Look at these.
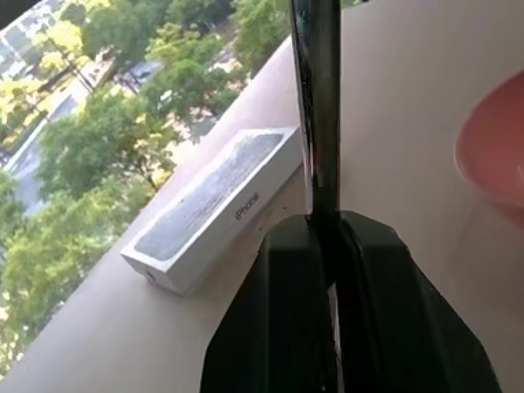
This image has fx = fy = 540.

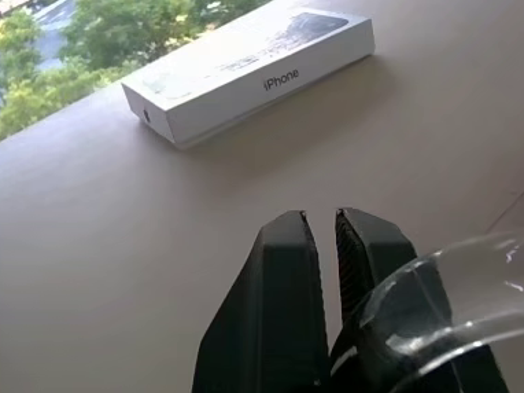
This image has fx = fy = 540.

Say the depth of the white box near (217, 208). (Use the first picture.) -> ~17.4 in
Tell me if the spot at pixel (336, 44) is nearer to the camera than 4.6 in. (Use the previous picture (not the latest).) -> yes
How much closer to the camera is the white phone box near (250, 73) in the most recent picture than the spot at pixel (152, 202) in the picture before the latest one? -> 8.6 in
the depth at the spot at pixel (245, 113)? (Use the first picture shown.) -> ~26.0 in
